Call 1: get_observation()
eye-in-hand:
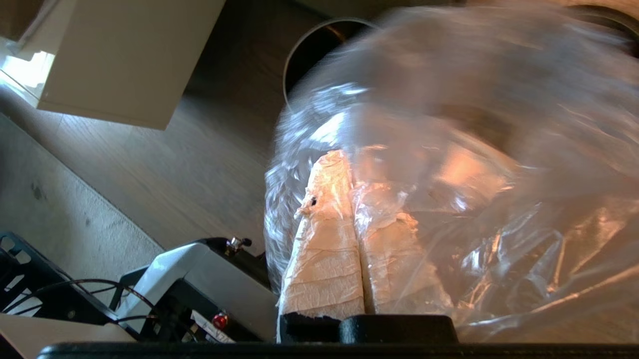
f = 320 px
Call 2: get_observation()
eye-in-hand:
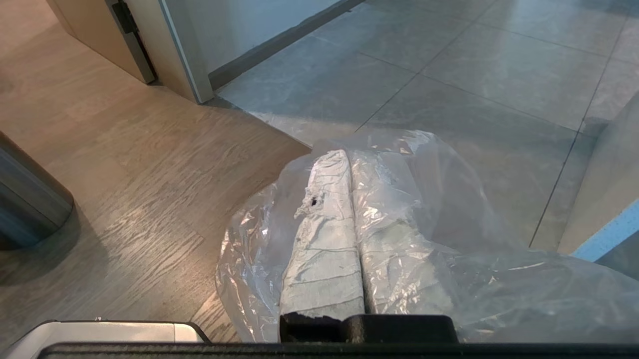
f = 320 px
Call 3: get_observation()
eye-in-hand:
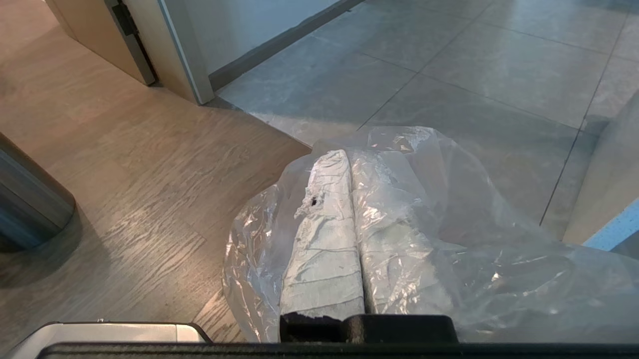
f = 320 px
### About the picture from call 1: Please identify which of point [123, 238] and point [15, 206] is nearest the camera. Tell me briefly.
Point [123, 238], by the look of it.

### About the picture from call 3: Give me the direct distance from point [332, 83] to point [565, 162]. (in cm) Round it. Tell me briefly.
~88 cm

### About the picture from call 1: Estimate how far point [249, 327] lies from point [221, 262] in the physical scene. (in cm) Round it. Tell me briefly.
Approximately 14 cm.

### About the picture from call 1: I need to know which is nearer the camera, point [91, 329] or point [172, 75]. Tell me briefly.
Point [91, 329], by the look of it.

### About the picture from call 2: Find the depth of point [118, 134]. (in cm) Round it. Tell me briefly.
Approximately 116 cm.

